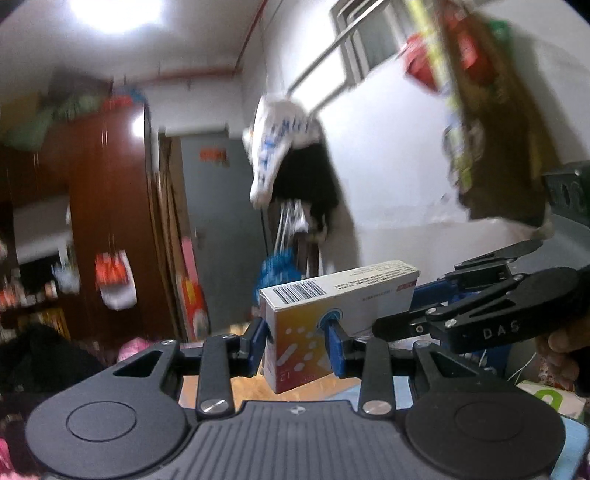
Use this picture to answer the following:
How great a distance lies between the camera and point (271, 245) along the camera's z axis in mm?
2823

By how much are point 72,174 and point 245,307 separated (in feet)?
7.03

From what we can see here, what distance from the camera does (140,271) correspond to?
6.792 feet

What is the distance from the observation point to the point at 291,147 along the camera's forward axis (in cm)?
129.4

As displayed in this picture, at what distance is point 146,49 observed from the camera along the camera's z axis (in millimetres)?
1925

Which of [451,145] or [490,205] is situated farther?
[451,145]

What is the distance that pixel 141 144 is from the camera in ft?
6.41

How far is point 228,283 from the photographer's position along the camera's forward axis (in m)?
2.67

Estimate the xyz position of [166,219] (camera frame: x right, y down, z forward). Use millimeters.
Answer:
(-1238, -425, 2407)

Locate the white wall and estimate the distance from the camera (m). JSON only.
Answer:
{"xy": [381, 141], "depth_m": 1.032}

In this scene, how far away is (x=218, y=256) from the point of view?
261.5cm

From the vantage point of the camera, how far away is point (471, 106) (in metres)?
0.42

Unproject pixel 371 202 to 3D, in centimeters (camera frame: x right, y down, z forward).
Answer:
(34.0, -27.1, 118.2)

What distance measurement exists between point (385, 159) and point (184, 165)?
205.1 cm

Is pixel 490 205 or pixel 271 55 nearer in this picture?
pixel 490 205

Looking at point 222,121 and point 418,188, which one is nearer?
point 418,188

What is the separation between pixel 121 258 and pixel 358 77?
7.044 feet

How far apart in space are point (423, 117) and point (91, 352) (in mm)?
1772

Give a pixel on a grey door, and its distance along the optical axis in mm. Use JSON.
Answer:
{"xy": [221, 229], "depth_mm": 2606}
